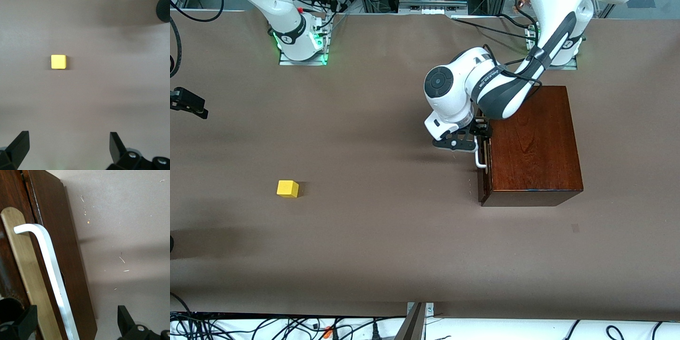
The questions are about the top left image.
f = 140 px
I need the distance from the fingertips to the block seen at (58, 61). (Unit: centimeters)

About 37.1 cm

